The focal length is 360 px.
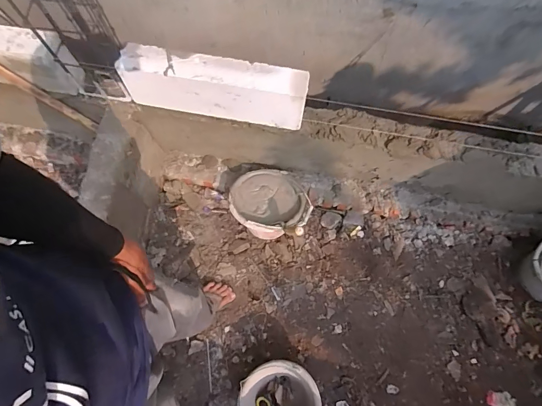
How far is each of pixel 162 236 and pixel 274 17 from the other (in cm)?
106.0

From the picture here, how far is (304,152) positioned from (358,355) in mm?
734

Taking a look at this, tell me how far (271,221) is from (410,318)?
60.5 centimetres

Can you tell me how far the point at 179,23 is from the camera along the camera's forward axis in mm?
1652

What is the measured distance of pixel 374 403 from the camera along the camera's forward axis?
3.800 feet

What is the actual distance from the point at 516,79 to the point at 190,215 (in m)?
1.524

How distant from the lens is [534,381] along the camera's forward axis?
1.178 metres

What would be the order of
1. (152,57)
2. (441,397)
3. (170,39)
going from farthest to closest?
(170,39), (441,397), (152,57)

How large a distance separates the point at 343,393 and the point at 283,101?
0.954m

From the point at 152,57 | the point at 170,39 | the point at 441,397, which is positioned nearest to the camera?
the point at 152,57

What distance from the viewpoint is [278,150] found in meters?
1.319

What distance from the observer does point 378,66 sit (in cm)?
169.9

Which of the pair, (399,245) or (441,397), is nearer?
(441,397)

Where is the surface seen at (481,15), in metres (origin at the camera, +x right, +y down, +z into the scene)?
(0.790, -0.704, 1.339)

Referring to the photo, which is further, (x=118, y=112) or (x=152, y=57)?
(x=118, y=112)

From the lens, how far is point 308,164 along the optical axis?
53.65 inches

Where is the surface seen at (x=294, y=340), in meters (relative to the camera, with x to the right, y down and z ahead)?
(0.084, 0.486, 1.263)

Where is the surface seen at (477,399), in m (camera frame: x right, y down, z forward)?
(0.668, 0.637, 1.155)

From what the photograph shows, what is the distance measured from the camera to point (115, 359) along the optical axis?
39.2 centimetres

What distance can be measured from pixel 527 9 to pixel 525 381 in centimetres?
129.1

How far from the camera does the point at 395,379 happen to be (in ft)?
3.893

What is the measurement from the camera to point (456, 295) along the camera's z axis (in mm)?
1280
